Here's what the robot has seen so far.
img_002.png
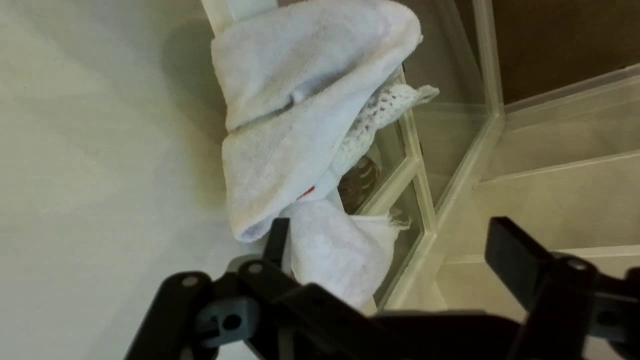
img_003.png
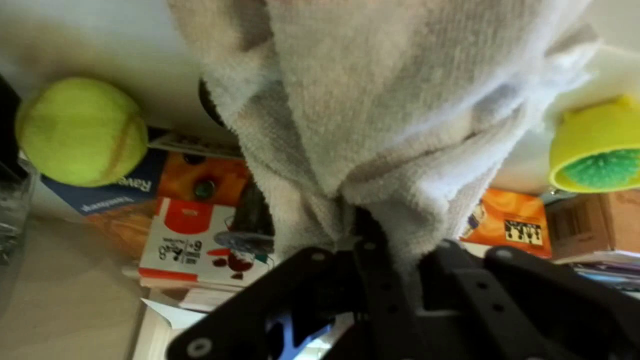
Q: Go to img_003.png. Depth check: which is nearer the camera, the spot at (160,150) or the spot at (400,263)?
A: the spot at (400,263)
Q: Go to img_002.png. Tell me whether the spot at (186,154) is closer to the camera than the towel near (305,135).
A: no
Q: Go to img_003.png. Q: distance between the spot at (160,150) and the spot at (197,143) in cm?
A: About 2.6 centimetres.
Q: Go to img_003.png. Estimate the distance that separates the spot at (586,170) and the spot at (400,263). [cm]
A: It comes to 14.8 centimetres.
